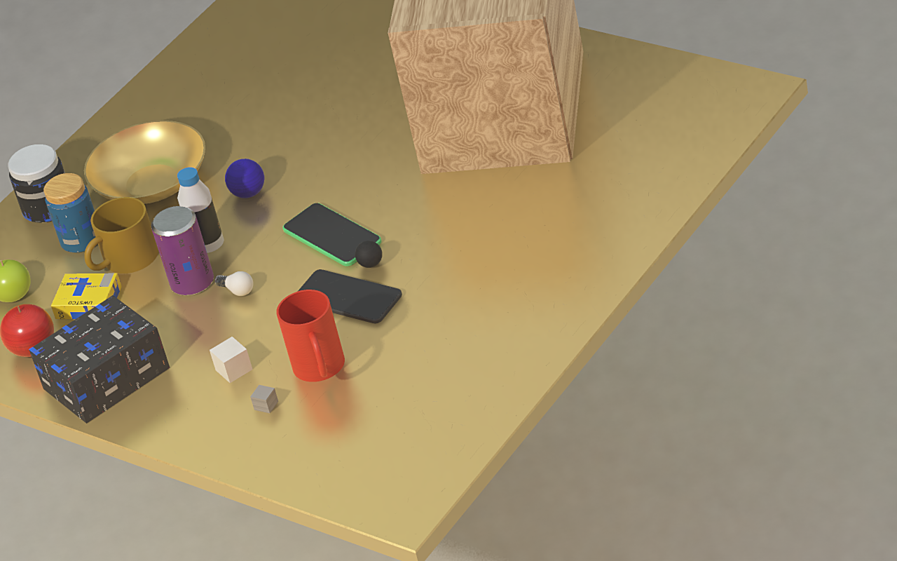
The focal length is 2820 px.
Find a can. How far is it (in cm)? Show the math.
Position in the image: (182, 250)
Edges: (169, 207), (196, 293)
Apparent size = √((196 - 169)² + (293 - 207)²) = 90 px
Real size ≈ 13.4 cm
Distance = focal length · real size / apparent size = 2820 · 13.4 / 90 = 419.9 cm
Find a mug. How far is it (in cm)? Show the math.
Position in the image: (122, 236)
Edges: (106, 201), (126, 273)
Apparent size = √((126 - 106)² + (273 - 201)²) = 75 px
Real size ≈ 11.3 cm
Distance = focal length · real size / apparent size = 2820 · 11.3 / 75 = 424.9 cm
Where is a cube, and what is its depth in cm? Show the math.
Position in the image: (230, 360)
Edges: (221, 343), (240, 376)
Apparent size = √((240 - 221)² + (376 - 343)²) = 38 px
Real size ≈ 5.4 cm
Distance = focal length · real size / apparent size = 2820 · 5.4 / 38 = 400.7 cm
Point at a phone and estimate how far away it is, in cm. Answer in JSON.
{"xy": [354, 295], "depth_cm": 404.8}
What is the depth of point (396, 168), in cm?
427.3
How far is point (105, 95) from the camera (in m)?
5.824
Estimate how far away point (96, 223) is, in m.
4.196
